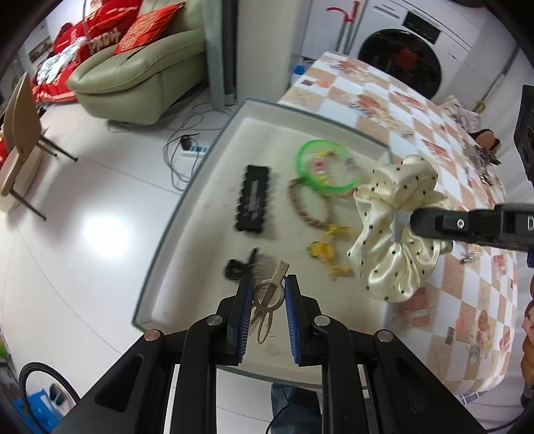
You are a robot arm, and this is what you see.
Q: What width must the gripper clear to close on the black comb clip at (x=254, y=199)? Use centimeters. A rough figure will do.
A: 3 cm
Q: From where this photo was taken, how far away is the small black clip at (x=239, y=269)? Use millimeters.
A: 170 mm
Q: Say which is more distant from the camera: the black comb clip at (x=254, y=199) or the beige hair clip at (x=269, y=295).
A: the black comb clip
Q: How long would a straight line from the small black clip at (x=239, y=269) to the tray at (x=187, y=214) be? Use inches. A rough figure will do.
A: 3 in
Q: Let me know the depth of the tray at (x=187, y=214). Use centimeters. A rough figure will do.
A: 19 cm
